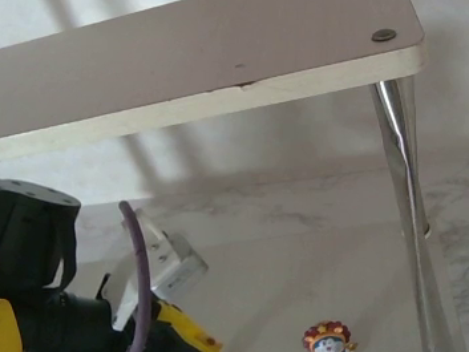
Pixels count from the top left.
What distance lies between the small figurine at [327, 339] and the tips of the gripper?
0.345 metres from the fingertips.
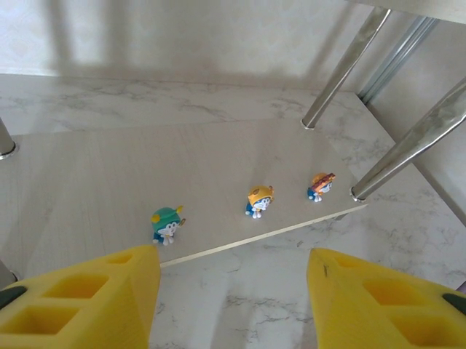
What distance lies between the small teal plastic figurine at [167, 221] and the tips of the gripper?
0.199 metres from the fingertips.
